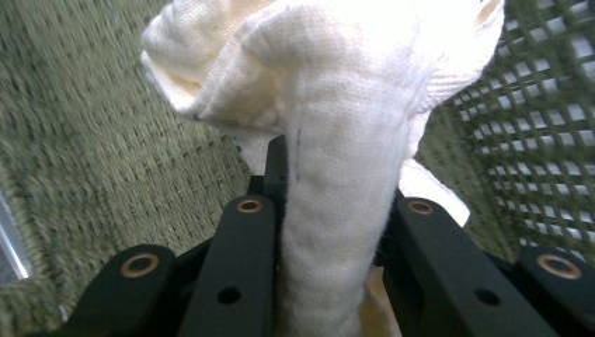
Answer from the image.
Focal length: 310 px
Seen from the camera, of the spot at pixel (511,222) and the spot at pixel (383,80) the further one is the spot at pixel (511,222).
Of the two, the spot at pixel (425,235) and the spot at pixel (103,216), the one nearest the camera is the spot at pixel (425,235).
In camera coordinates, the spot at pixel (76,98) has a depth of 0.212 m.
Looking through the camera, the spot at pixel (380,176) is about 0.069 m away.
